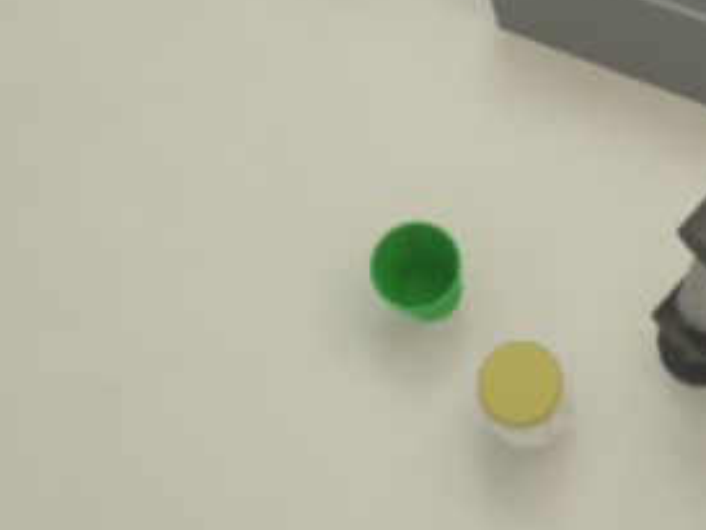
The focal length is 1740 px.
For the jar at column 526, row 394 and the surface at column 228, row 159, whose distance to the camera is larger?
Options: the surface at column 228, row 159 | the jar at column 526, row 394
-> the surface at column 228, row 159
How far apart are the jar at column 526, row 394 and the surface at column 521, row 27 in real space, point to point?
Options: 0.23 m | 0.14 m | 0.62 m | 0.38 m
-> 0.38 m
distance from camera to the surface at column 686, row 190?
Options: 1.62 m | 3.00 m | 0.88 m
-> 1.62 m
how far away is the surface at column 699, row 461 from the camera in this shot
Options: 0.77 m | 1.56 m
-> 1.56 m
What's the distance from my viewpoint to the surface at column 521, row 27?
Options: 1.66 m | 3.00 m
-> 1.66 m
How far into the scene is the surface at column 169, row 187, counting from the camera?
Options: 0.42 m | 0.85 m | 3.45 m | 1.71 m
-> 1.71 m
